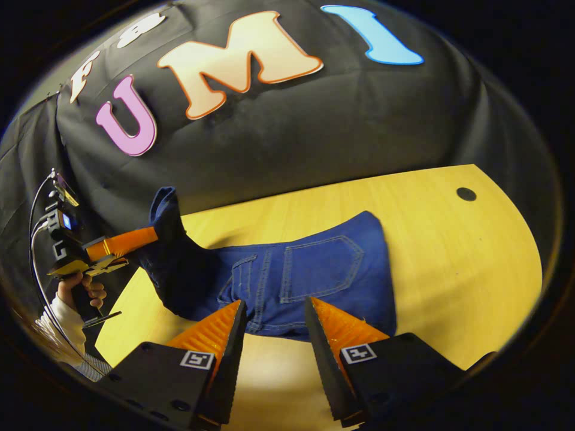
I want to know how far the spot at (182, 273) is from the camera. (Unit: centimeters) 32.1 centimetres
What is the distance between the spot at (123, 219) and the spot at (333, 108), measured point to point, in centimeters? 98.2 centimetres
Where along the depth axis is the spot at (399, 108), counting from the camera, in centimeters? 35.0 centimetres
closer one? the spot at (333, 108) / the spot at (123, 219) the spot at (333, 108)
